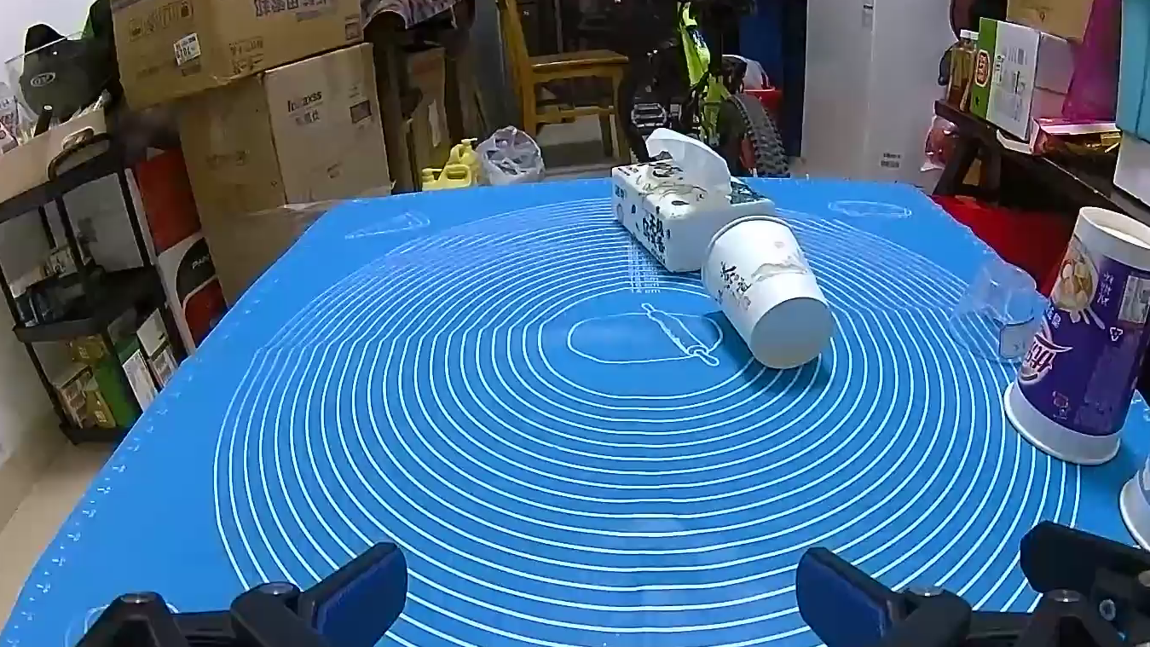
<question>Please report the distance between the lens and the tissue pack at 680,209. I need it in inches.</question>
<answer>17.5 inches</answer>
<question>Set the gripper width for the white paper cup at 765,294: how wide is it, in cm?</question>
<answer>5.7 centimetres</answer>
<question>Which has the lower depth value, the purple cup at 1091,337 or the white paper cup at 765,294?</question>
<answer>the purple cup</answer>
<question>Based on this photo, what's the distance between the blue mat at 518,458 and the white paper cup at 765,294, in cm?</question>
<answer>15.8 centimetres</answer>
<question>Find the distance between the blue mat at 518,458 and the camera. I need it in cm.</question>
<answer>31.1 centimetres</answer>
